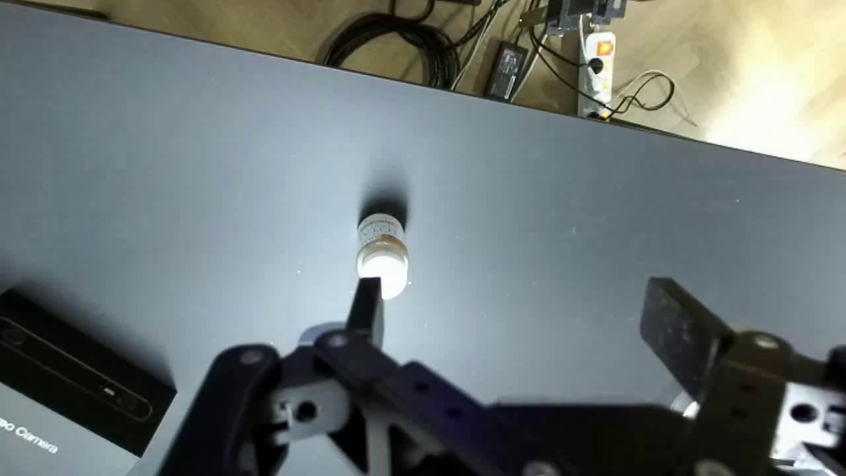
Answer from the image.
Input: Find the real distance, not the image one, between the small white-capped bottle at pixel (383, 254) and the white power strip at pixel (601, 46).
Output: 1229 mm
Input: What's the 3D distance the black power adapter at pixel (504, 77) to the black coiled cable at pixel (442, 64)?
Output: 182 mm
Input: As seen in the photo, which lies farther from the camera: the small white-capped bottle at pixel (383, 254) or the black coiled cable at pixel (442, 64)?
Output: The black coiled cable
